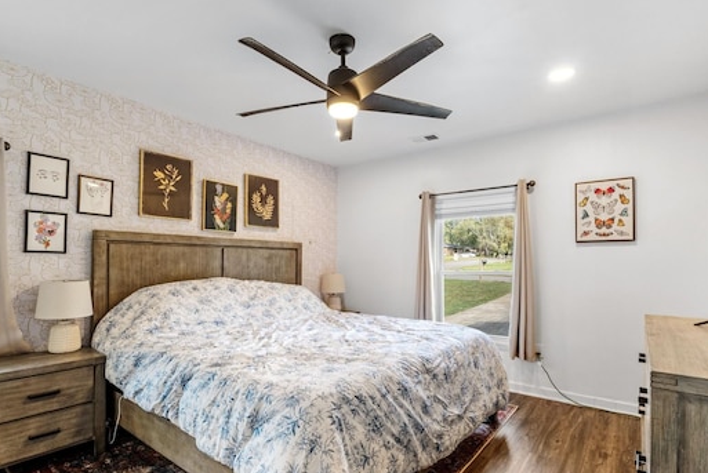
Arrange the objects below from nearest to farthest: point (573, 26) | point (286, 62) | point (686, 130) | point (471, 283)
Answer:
point (286, 62) < point (573, 26) < point (686, 130) < point (471, 283)

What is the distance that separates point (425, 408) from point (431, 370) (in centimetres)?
23

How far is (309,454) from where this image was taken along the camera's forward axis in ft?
4.57

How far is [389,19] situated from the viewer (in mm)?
2097

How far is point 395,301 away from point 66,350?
3125 mm

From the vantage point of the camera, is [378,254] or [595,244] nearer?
[595,244]

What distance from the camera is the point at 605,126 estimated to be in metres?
3.38

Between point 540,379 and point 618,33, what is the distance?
278cm

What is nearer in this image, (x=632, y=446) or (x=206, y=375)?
(x=206, y=375)

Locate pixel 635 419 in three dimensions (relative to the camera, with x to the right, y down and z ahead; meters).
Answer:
(2.23, 1.46, 3.06)

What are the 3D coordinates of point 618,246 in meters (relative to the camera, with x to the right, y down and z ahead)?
(2.18, 0.09, 3.27)

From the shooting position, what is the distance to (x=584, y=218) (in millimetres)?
3412

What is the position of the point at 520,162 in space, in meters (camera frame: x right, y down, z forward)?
(1.57, -0.69, 3.79)

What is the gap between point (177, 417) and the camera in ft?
6.31

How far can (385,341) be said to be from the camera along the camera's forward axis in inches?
101

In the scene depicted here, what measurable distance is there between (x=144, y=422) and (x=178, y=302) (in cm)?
89

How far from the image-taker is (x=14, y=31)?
2.24 metres

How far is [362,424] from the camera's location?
64.0 inches

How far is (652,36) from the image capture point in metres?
2.26

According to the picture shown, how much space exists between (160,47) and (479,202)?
303cm

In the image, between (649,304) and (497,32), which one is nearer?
(497,32)

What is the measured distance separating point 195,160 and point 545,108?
303 centimetres

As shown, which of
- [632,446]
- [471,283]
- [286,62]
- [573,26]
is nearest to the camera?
[286,62]
